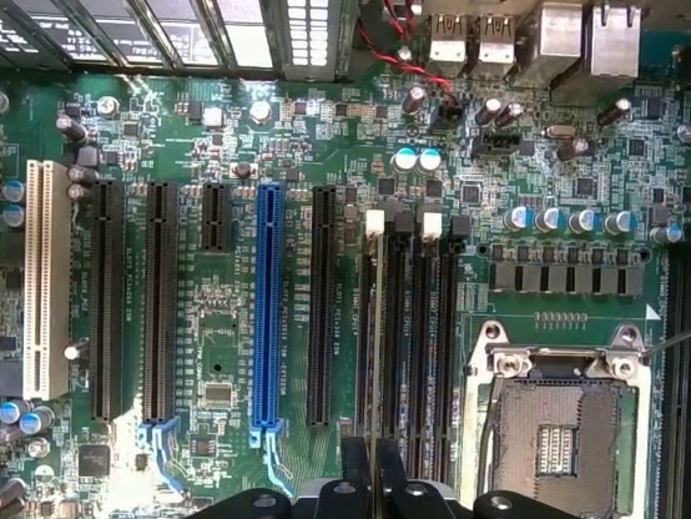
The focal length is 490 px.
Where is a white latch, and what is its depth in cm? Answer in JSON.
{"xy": [373, 222], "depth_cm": 17.4}
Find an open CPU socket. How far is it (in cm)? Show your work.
Location: (564, 434)
Edges: (464, 421), (649, 431)
Apparent span = √((649 - 464)² + (431 - 421)²) = 185 px
Real span ≈ 7.6 cm
Depth = focal length × real span / apparent span = 490 × 7.6 / 185 = 20.1 cm
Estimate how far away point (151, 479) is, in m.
0.19
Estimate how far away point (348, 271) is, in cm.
19.1
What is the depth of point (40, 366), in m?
0.17
